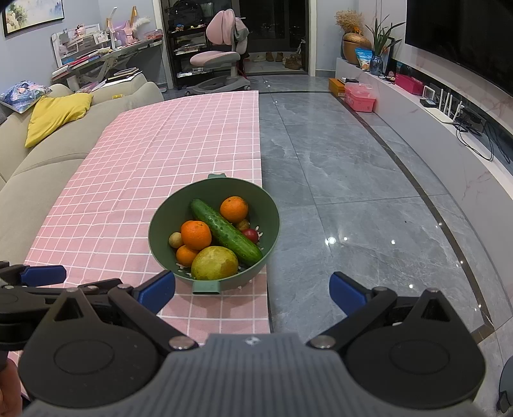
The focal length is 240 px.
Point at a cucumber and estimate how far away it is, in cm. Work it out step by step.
Position in the image: (226, 232)
Endpoints: (215, 242), (231, 223)
Apparent size = sqrt((231 - 215)^2 + (242 - 223)^2) = 25 px
Actual size ≈ 4.0 cm
Distance = focal length * actual size / apparent size = 240 * 4.0 / 25 = 38.4 cm
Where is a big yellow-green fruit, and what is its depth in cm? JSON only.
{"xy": [215, 263], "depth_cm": 33.8}
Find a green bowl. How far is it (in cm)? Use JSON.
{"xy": [273, 205], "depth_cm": 38.1}
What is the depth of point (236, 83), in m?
2.20
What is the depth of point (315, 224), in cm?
102.9
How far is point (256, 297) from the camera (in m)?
0.36
